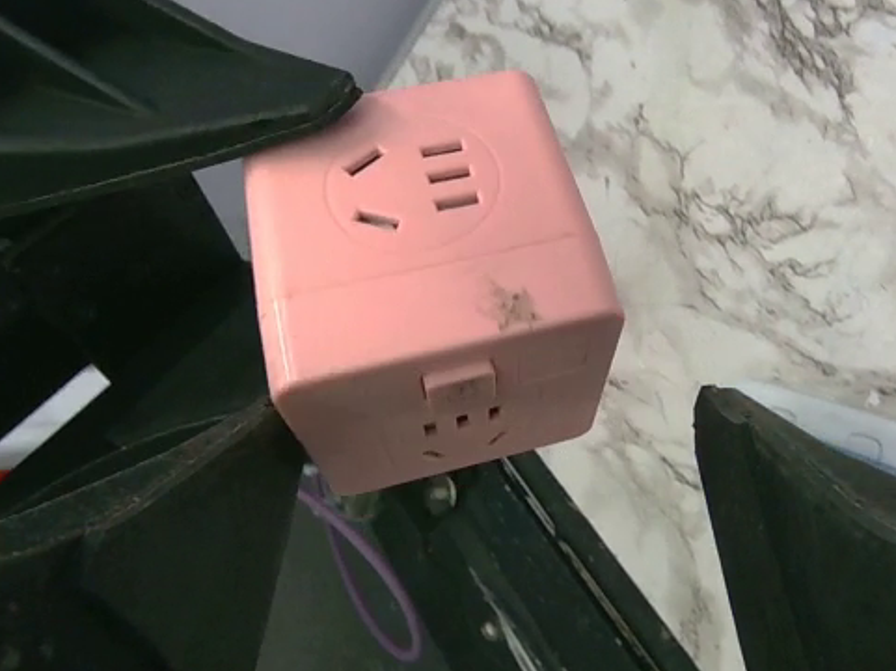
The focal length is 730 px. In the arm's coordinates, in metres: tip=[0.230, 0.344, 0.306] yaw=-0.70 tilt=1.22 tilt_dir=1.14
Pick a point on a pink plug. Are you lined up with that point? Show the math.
Pink plug: at (442, 314)
Where the gripper would land, going straight down: (504, 406)
Error right in the image ≈ 0.016 m (as if seen from straight overhead; perspective puts the point's pixel left of the landing spot)
Error up in the image ≈ 0.009 m
Image right, in the arm's axes = (cos(yaw), sin(yaw)) = (cos(-0.70), sin(-0.70)) = (0.765, -0.644)
Image up, in the arm's axes = (-sin(yaw), cos(yaw)) = (0.644, 0.765)
Move = error right · image right + error up · image up = 0.016 · (0.765, -0.644) + 0.009 · (0.644, 0.765) = (0.018, -0.003) m
New position = tip + move = (0.230, 0.344) + (0.018, -0.003) = (0.248, 0.341) m
Length of the move = √(0.018² + (-0.003)²) = 0.018 m
Lined up (within 0.02 m)? 0.018 < 0.02, so yes
